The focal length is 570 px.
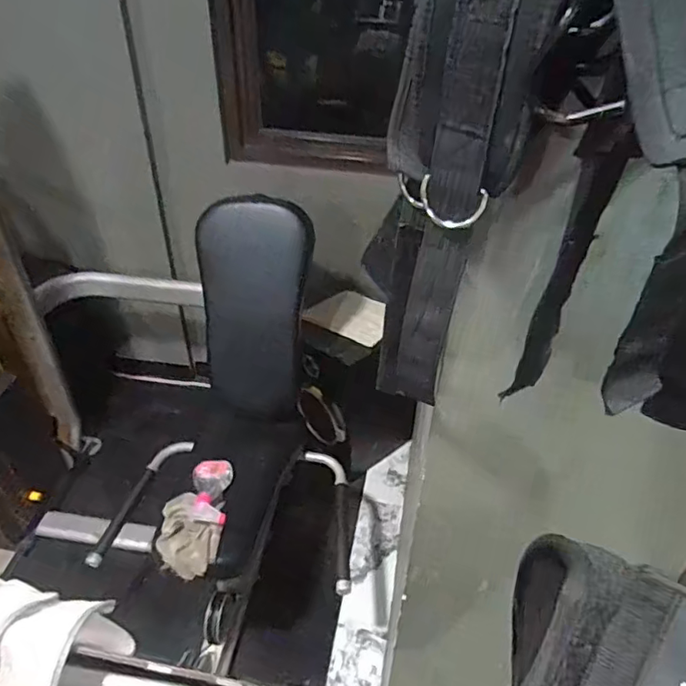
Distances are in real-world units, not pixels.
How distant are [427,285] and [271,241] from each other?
1.16m

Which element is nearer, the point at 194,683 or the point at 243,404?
the point at 194,683

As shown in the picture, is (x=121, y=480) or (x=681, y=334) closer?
(x=681, y=334)

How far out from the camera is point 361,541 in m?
1.86

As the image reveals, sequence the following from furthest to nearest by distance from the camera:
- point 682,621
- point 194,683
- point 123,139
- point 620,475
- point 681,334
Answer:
point 123,139, point 620,475, point 194,683, point 681,334, point 682,621

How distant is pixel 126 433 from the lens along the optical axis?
232.4 cm

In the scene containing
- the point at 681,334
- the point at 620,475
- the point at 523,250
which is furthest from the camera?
the point at 620,475

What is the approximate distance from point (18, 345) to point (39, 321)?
0.10 metres

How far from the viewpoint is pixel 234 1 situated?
161.7cm

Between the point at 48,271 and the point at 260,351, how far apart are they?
42.18 inches

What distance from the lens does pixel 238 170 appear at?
6.431 ft

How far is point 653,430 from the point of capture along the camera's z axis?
56.0 cm

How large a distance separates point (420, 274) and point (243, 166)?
1680 mm

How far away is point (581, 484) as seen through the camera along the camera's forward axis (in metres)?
0.61

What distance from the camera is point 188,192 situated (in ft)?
6.57

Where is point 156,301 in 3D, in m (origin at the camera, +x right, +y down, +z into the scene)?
(-0.733, -0.162, 2.227)

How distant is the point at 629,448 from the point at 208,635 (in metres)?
1.27

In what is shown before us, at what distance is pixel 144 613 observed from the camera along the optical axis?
1.74 m

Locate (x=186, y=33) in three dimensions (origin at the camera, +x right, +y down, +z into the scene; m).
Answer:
(-0.453, -0.895, 1.638)

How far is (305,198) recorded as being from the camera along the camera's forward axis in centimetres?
207.9

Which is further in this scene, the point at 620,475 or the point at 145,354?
the point at 145,354

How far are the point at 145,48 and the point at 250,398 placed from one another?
1092mm

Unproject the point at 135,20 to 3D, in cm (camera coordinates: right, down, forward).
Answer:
(-60.5, -94.1, 165.2)
